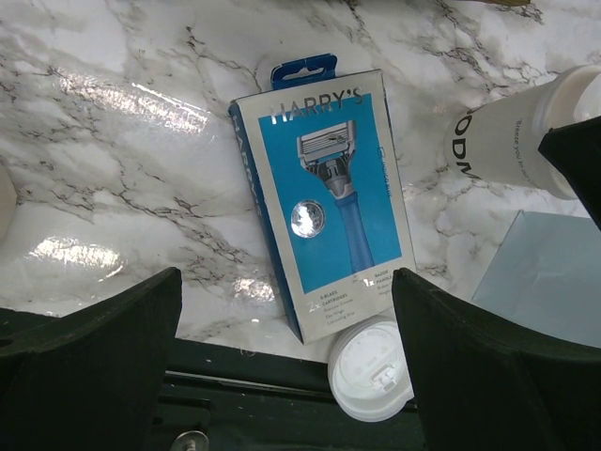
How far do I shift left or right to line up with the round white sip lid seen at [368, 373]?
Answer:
6.6 cm to the right.
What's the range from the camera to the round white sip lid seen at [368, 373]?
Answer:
33.5 cm.
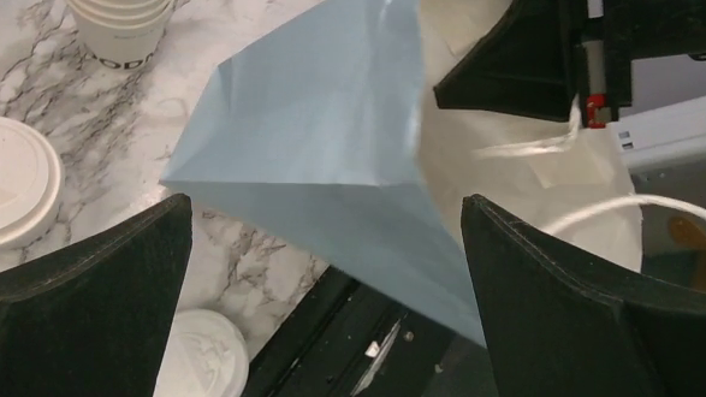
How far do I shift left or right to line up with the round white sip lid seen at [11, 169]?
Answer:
21.0 cm to the left.
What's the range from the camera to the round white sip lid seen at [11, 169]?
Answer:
30.0 cm.
